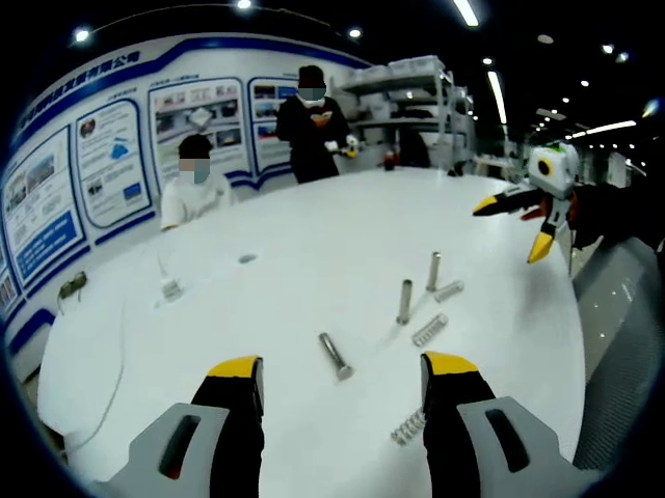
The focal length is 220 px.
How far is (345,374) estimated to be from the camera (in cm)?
18.7

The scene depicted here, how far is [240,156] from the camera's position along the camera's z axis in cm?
186.6

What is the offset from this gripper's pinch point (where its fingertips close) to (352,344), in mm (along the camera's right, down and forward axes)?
(13, 40, 112)

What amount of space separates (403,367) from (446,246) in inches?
11.50

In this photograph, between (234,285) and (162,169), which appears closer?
(234,285)

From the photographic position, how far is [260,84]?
66.25 inches

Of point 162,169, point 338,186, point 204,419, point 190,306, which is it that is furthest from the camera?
point 162,169

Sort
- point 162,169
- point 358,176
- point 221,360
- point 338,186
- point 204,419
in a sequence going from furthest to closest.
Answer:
point 162,169, point 358,176, point 338,186, point 221,360, point 204,419

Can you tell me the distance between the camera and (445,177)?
115.0 centimetres

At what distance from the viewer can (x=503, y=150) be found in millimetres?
3746

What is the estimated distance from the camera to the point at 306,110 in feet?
4.378

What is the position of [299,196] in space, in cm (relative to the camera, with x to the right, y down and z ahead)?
(-15.8, -24.4, 89.6)

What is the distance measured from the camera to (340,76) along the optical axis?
2353mm

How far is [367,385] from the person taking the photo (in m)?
0.181

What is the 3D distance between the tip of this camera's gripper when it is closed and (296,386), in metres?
0.106

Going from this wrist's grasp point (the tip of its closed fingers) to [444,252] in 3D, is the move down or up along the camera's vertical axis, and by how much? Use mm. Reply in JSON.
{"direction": "up", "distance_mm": 62}

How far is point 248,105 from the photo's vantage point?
5.595 feet

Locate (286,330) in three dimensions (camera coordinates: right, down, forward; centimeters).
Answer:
(-6.2, 9.2, 25.3)

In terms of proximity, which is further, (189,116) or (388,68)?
(388,68)

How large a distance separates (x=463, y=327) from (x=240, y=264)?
39.9cm

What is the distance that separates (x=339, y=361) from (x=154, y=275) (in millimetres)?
487

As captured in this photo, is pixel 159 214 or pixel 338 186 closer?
pixel 338 186

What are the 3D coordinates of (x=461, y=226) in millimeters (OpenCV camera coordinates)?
(312, -70, 489)

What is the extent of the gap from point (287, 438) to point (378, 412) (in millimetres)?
83

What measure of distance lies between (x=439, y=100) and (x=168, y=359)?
244.9 centimetres

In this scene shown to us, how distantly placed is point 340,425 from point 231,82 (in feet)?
8.087

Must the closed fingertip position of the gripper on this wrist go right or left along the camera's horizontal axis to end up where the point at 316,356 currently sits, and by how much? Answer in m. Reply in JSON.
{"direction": "left", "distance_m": 0.026}
